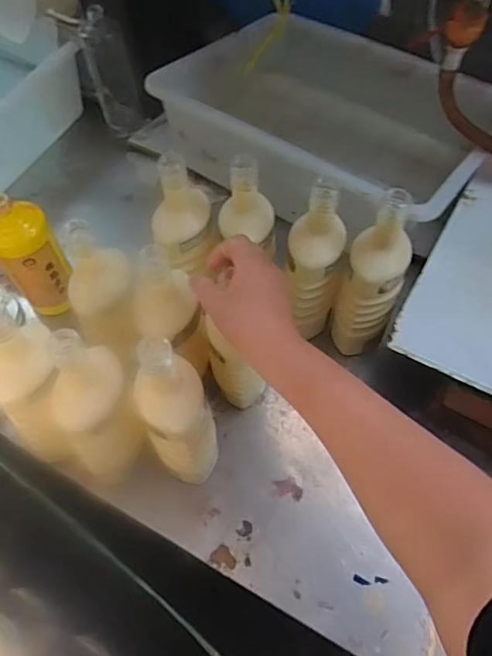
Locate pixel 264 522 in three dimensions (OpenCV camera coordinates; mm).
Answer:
(22, 234, 604)

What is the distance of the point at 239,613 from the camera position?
108.1 cm

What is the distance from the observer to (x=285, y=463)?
0.640 meters

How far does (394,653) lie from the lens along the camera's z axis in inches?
21.01

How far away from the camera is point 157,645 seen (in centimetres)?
98.7

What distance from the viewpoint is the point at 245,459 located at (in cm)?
64.0

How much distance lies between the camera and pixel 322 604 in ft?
1.814

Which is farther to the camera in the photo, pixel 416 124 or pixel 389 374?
pixel 416 124

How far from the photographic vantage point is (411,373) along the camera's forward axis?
658mm

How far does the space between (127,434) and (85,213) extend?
1.651ft

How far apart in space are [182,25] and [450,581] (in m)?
0.904

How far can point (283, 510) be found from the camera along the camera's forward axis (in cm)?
61.2

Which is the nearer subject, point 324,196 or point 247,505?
point 324,196

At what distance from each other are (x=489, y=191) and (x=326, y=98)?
36.0 cm

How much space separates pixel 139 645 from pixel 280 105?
1.065 meters

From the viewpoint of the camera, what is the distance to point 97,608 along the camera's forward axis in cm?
98.5

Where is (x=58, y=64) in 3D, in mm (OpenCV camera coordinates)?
(-333, -467, 891)

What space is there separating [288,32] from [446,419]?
29.38 inches

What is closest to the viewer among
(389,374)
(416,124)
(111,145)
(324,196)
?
(324,196)

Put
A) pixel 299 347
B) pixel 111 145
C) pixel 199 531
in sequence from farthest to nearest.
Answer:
pixel 111 145
pixel 199 531
pixel 299 347

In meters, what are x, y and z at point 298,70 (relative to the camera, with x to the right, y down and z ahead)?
(0.097, -0.470, 0.918)

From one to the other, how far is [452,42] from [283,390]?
0.468 metres
